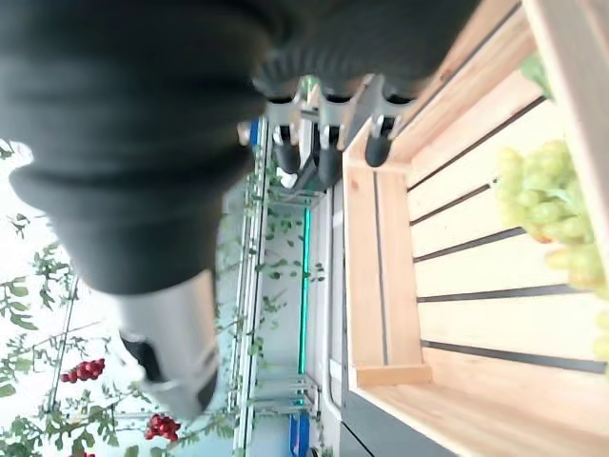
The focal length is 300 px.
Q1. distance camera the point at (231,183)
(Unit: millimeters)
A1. Roughly 73 millimeters.

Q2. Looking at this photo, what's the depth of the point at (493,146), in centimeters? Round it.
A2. The point at (493,146) sits about 30 centimeters away.

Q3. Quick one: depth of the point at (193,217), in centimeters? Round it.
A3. The depth is 7 centimeters.

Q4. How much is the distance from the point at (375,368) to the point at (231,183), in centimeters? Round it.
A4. The distance is about 34 centimeters.

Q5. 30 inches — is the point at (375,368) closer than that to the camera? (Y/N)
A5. Y.

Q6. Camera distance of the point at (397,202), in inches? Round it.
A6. Close to 17 inches.

